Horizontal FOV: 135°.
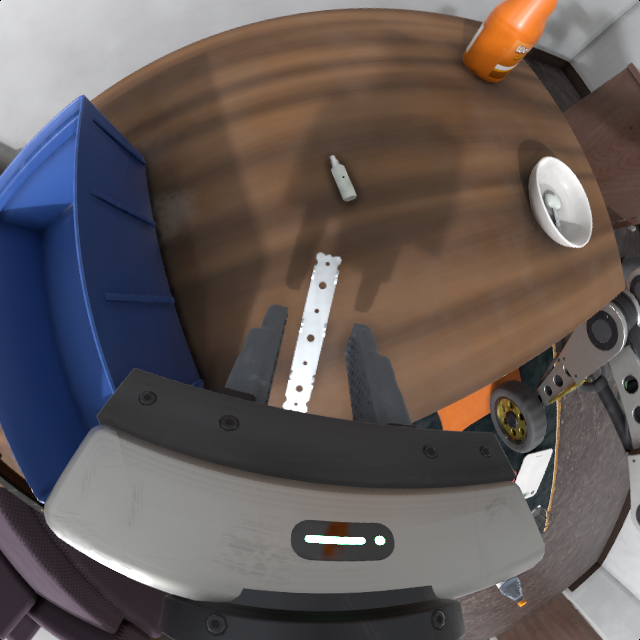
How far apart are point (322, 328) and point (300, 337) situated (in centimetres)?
1.5

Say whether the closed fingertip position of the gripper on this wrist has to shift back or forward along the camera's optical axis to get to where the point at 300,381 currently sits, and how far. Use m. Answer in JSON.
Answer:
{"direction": "forward", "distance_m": 0.025}

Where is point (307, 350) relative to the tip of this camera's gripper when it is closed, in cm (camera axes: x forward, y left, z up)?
(2.4, 0.7, -1.4)

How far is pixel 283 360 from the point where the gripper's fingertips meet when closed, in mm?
40

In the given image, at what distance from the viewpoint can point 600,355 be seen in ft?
0.933

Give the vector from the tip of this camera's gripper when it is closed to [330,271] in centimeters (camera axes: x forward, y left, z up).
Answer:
(2.2, -0.8, 3.7)

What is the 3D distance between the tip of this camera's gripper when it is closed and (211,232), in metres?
0.101

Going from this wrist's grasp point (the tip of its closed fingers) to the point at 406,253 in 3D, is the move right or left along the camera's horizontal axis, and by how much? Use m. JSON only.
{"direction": "right", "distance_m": 0.061}

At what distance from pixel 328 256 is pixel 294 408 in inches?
4.10

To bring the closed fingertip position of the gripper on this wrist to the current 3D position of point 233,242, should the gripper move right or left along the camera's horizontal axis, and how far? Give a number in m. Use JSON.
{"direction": "left", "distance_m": 0.057}

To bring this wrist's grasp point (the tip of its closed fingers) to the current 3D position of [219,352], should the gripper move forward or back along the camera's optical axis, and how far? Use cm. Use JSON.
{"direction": "forward", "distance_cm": 2.3}

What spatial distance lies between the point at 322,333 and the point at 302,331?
0.51 inches

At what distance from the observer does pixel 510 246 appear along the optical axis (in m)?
0.179

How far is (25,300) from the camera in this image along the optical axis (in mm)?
134

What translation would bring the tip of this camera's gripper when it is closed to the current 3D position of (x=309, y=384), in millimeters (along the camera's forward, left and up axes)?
(25, 6, -37)

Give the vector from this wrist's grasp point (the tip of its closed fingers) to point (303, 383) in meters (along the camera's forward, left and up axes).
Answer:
(0.025, 0.010, -0.037)

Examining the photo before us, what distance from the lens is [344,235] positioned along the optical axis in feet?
0.573

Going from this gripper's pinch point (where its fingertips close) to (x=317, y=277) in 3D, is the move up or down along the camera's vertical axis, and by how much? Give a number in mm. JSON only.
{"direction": "up", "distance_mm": 33}

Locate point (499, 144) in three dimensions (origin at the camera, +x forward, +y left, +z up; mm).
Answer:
(175, -165, 161)

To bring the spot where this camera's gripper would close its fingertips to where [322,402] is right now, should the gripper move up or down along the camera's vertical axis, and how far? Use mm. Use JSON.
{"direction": "down", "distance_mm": 50}
